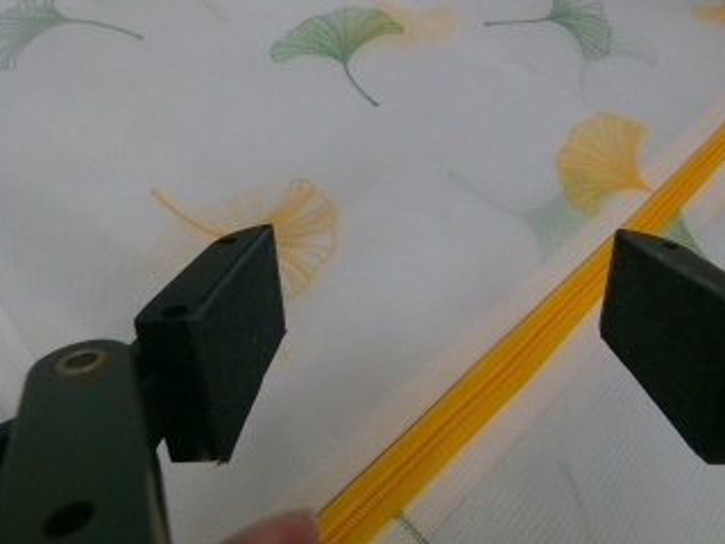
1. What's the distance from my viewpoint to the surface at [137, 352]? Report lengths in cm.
7.4 centimeters, roughly.
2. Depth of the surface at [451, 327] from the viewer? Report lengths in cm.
14.1 centimeters, roughly.
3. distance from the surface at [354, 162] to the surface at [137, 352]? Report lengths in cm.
I get 11.4 centimeters.
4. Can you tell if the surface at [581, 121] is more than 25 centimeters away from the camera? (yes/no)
No.
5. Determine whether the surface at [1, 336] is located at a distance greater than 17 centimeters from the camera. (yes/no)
No.
